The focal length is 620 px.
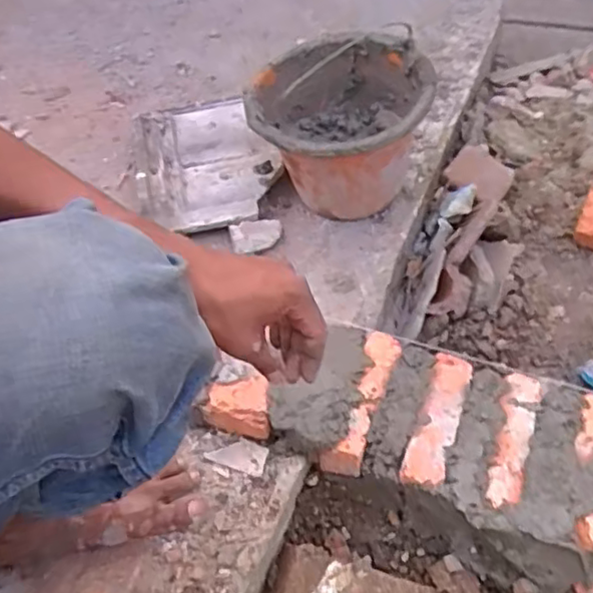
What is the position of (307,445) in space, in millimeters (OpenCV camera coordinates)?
(11, 154, 646)

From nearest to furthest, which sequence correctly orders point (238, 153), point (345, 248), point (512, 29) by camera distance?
point (345, 248) < point (238, 153) < point (512, 29)

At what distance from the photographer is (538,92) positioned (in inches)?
44.31

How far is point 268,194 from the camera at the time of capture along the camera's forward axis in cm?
91.1

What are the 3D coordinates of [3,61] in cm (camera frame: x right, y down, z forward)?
(-58.5, -46.9, 124.7)

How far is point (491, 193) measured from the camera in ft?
3.093

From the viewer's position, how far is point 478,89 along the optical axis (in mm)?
1114

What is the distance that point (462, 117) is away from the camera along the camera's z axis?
1.066 metres

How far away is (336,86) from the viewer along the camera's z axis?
898 mm

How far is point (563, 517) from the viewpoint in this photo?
57.0cm

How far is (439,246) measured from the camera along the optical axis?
928 millimetres

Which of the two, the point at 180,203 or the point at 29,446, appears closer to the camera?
the point at 29,446

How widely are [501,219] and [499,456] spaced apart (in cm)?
47.4

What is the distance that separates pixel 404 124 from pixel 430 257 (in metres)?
0.234

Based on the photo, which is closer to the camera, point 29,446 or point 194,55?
point 29,446

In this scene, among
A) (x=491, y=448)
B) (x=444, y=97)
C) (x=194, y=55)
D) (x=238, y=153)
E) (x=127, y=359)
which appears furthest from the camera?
(x=194, y=55)

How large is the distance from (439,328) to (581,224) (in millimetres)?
251

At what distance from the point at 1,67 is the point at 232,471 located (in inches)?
39.42

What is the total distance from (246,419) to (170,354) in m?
0.383

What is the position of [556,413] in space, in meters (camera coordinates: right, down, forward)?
(0.263, 0.118, 0.633)

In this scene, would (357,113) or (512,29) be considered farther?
(512,29)

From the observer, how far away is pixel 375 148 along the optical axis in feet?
2.456

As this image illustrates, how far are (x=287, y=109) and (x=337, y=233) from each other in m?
0.197
